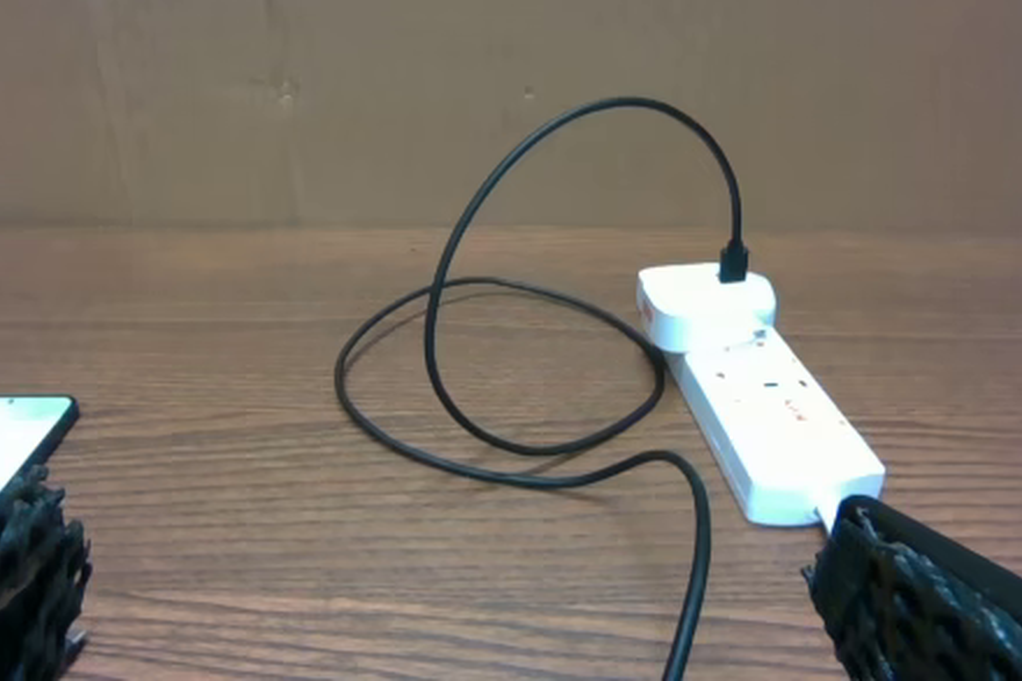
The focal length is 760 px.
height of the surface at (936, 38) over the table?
around 14.8 cm

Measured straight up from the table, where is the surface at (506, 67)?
around 12.9 cm

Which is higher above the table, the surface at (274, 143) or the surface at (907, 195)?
the surface at (274, 143)

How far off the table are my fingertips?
around 18.4 cm

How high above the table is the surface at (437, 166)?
around 5.1 cm

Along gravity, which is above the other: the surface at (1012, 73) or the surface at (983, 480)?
the surface at (1012, 73)

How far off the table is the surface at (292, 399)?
around 0.0 cm

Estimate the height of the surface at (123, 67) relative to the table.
around 13.4 cm

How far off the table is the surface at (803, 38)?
around 14.9 cm

